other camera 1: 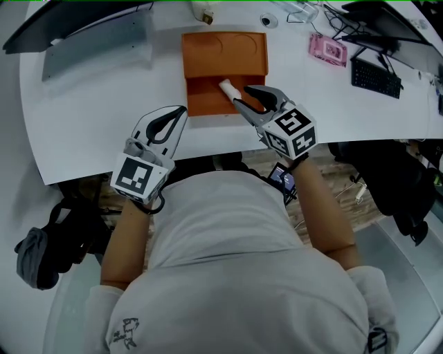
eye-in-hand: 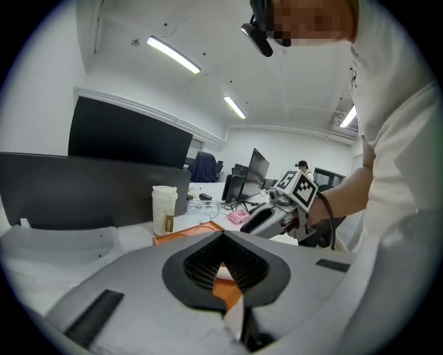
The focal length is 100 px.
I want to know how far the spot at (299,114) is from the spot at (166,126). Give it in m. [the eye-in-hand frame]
4.26m
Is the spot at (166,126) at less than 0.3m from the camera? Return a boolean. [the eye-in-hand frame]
False
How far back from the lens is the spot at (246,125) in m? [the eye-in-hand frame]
3.99m
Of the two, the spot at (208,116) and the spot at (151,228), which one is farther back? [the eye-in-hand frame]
The spot at (208,116)
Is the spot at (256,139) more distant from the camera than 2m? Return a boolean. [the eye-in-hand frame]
True
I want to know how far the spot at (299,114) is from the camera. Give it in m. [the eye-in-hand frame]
2.78m
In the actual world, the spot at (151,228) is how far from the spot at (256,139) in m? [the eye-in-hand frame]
4.34m
